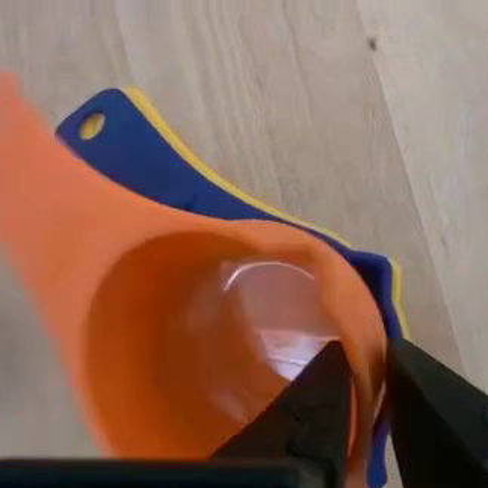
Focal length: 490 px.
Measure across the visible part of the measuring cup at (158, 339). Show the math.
Physical size: about 5.7 cm
Edge pixels: (104, 442), (221, 220)
Size in pixels = sqrt((221 - 104)^2 + (442 - 220)^2) = 251 px
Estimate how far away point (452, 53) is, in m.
0.185
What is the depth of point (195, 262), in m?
0.121
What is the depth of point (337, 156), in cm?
18.4
